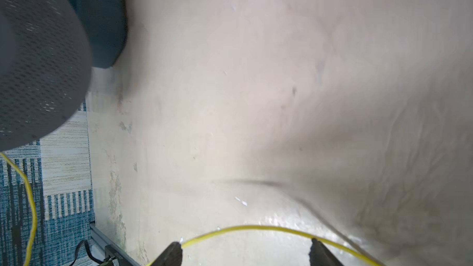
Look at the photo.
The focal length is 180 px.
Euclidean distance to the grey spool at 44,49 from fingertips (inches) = 10.6
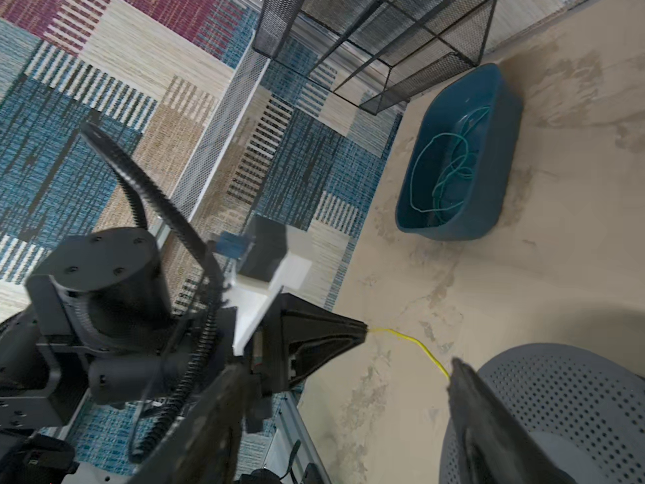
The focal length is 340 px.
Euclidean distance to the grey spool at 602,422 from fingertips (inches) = 8.3
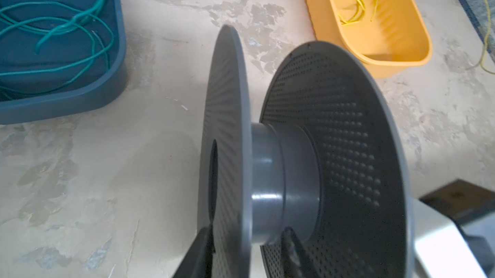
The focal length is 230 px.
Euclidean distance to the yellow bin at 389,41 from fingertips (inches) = 16.9
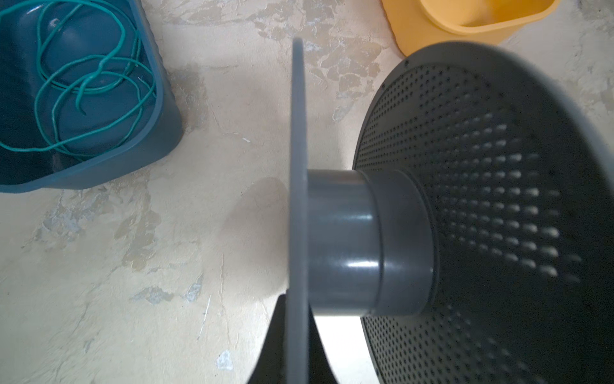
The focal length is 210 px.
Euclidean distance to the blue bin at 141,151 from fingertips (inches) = 7.3
